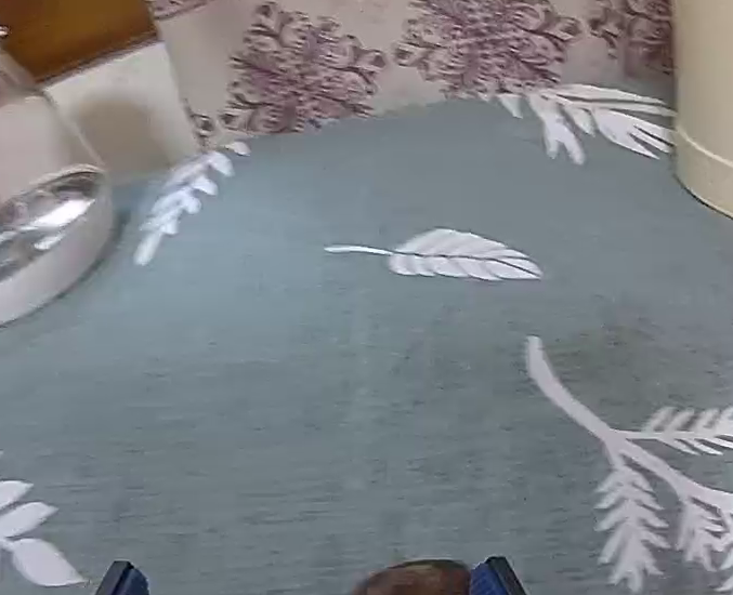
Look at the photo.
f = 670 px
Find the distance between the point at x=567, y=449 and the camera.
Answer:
Maybe 20.9 centimetres.
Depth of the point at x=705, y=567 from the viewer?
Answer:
About 16.2 centimetres from the camera.
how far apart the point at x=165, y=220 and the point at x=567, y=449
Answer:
I get 32.2 centimetres.
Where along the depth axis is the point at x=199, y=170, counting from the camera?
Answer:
I'd estimate 49.0 centimetres.
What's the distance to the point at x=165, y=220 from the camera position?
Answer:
I'd estimate 43.7 centimetres.
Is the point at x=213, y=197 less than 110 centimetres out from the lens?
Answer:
yep
